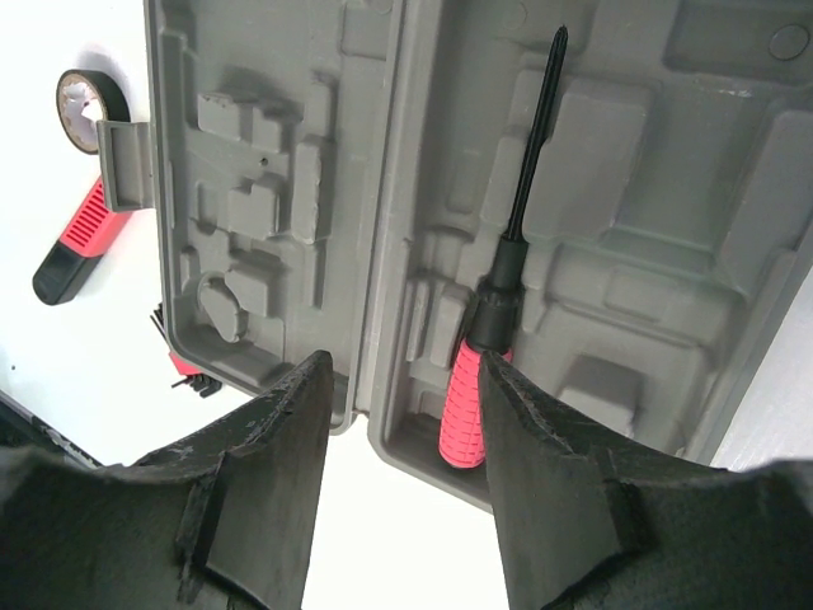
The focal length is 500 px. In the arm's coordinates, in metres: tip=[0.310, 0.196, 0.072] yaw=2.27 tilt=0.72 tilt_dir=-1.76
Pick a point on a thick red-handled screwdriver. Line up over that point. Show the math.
Thick red-handled screwdriver: at (501, 291)
Spot straight below the gripper: (461, 313)
Gap right in the picture ≈ 0.015 m
Gap up in the picture ≈ 0.012 m
Picture right, in the arm's axes = (cos(yaw), sin(yaw)) = (cos(2.27), sin(2.27)) = (-0.644, 0.765)
Picture up, in the arm's axes = (-sin(yaw), cos(yaw)) = (-0.765, -0.644)
Move = gap right × picture right + gap up × picture up = 0.015 × (-0.644, 0.765) + 0.012 × (-0.765, -0.644) = (-0.019, 0.004) m
Goal = tip + move = (0.310, 0.196) + (-0.019, 0.004) = (0.291, 0.200) m
Distance to move = √((-0.019)² + 0.004²) = 0.019 m
Lined up to begin with (within 0.02 m)? 0.019 < 0.02, so yes
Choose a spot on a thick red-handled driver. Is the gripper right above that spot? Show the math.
Thick red-handled driver: at (461, 445)
Spot straight below the gripper: (461, 313)
Gap right in the picture ≈ 0.005 m
Gap up in the picture ≈ -0.053 m
Picture right, in the arm's axes = (cos(yaw), sin(yaw)) = (cos(2.27), sin(2.27)) = (-0.644, 0.765)
Picture up, in the arm's axes = (-sin(yaw), cos(yaw)) = (-0.765, -0.644)
Move = gap right × picture right + gap up × picture up = 0.005 × (-0.644, 0.765) + (-0.053) × (-0.765, -0.644) = (0.037, 0.038) m
Goal = tip + move = (0.310, 0.196) + (0.037, 0.038) = (0.347, 0.234) m
Distance to move = √(0.037² + 0.038²) = 0.053 m
Lined up (within 0.02 m)? 0.053 ≥ 0.02, so no
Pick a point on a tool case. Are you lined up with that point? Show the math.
Tool case: at (325, 159)
Spot straight below the gripper: (461, 313)
Gap right in the picture ≈ -0.064 m
Gap up in the picture ≈ 0.053 m
Picture right, in the arm's axes = (cos(yaw), sin(yaw)) = (cos(2.27), sin(2.27)) = (-0.644, 0.765)
Picture up, in the arm's axes = (-sin(yaw), cos(yaw)) = (-0.765, -0.644)
Move = gap right × picture right + gap up × picture up = -0.064 × (-0.644, 0.765) + 0.053 × (-0.765, -0.644) = (0.001, -0.083) m
Goal = tip + move = (0.310, 0.196) + (0.001, -0.083) = (0.311, 0.113) m
Distance to move = √(0.001² + (-0.083)²) = 0.083 m
Lined up (within 0.02 m)? 0.083 ≥ 0.02, so no
